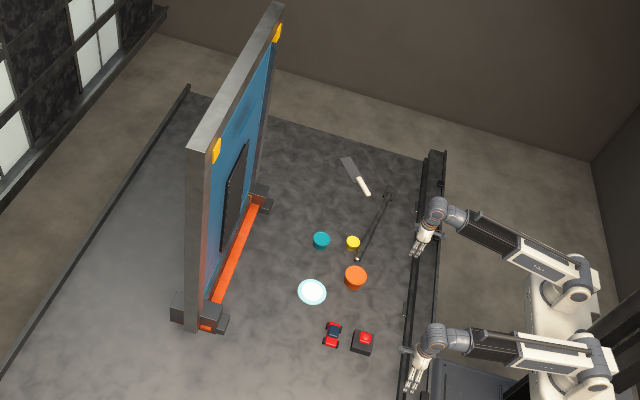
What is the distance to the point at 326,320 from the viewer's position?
2.101 m

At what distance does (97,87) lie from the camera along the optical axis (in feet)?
8.482

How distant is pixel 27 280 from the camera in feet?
8.978

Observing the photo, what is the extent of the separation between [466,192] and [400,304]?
1854 millimetres

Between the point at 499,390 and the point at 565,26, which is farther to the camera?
the point at 565,26

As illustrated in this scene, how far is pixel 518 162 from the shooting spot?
4197mm

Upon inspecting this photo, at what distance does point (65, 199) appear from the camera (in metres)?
3.108

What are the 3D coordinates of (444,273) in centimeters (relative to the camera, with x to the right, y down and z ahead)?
(79.1, 46.7, 331.8)

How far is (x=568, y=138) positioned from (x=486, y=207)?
109.0cm

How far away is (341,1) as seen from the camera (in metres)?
3.817

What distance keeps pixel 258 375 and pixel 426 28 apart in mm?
2886

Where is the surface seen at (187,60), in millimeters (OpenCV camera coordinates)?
(-1065, -1121, 4195)

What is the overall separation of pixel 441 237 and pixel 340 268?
0.522 meters

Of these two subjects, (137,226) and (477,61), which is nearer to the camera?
(137,226)

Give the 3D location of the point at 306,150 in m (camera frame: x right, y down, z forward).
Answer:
(-0.070, -0.258, 2.716)

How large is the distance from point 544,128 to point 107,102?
11.057 feet

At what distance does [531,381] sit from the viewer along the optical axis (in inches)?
72.45

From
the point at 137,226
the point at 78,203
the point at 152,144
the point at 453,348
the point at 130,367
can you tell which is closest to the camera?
the point at 453,348

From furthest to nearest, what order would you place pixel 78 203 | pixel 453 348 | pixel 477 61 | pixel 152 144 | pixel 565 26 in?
pixel 477 61 > pixel 565 26 > pixel 78 203 > pixel 152 144 > pixel 453 348

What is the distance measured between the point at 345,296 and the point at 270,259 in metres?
0.355

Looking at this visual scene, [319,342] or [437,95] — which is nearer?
[319,342]

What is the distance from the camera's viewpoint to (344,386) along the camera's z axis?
193.9cm

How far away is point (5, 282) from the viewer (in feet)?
8.877
